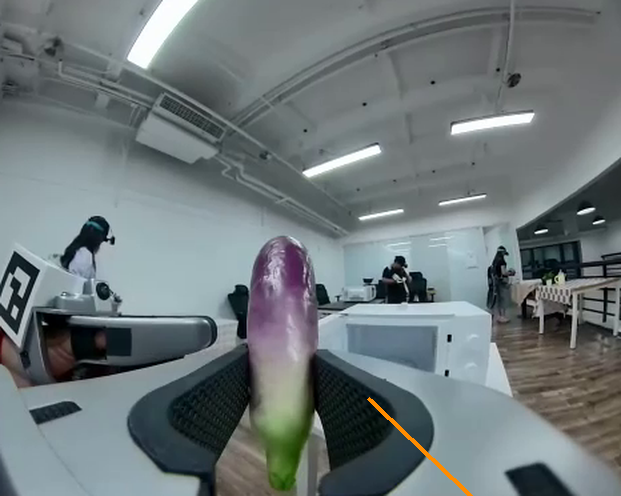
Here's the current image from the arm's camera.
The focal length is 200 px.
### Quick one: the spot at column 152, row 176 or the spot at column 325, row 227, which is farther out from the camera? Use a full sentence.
Of the spot at column 325, row 227 and the spot at column 152, row 176, the one sitting further away is the spot at column 325, row 227.

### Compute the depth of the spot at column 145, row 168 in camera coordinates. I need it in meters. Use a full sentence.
The camera depth at the spot at column 145, row 168 is 1.97 m.

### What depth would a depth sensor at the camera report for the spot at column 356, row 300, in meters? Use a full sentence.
Relative to the camera, the spot at column 356, row 300 sits at a depth of 3.21 m.

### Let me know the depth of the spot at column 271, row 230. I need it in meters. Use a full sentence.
The z-distance from the camera to the spot at column 271, row 230 is 3.96 m.

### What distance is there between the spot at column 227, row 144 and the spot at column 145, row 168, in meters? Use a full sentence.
The distance separating the spot at column 227, row 144 and the spot at column 145, row 168 is roughly 1.20 m.

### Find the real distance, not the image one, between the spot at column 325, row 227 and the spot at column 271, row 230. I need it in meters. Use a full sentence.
The estimated distance from the spot at column 271, row 230 to the spot at column 325, row 227 is 2.49 m.

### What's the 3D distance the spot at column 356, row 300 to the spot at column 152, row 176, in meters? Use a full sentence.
The distance from the spot at column 356, row 300 to the spot at column 152, row 176 is 3.49 m.

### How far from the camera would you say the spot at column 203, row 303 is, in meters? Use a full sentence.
The z-distance from the camera to the spot at column 203, row 303 is 2.51 m.

